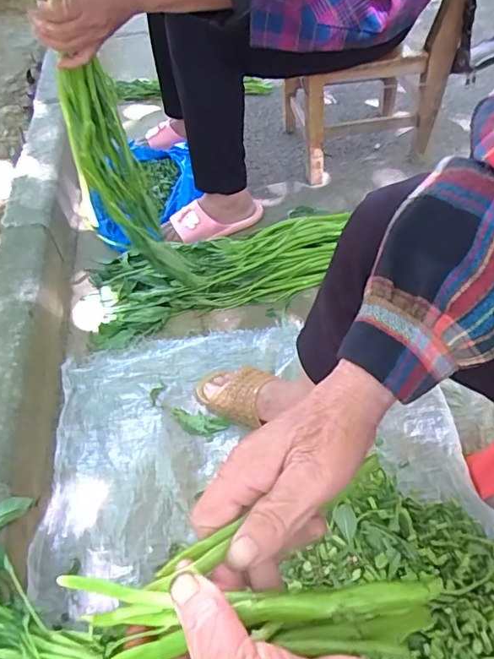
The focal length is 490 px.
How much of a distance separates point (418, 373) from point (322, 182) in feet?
3.037

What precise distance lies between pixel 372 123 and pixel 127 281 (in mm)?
636

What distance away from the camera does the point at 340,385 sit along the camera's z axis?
10.94 inches

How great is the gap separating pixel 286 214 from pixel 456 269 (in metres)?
0.822

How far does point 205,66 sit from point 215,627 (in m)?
0.801

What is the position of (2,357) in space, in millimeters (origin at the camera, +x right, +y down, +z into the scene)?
(-364, 41, 739)

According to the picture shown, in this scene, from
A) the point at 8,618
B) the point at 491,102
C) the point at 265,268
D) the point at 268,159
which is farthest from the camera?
the point at 268,159

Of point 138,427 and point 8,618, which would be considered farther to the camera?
point 138,427

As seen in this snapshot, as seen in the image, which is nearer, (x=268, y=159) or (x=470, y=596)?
(x=470, y=596)

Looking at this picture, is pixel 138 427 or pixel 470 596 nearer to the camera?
pixel 470 596

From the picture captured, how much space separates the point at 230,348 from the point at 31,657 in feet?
1.615

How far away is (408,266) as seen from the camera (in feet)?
0.977

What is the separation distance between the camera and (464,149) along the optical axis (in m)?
1.166

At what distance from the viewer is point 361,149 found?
1213 mm

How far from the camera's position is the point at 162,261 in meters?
0.798

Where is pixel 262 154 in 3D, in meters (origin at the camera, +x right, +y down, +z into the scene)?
(0.039, -0.452, 1.237)

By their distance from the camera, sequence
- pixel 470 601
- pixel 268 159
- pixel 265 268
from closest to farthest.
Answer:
pixel 470 601 < pixel 265 268 < pixel 268 159

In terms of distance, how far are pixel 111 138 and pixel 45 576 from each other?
59.9cm

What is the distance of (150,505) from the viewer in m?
0.702

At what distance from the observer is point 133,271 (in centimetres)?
95.8

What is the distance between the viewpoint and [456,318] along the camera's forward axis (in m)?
0.281

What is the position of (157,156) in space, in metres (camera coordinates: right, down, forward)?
(-0.228, -0.440, 1.221)

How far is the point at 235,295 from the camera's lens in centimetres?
93.6
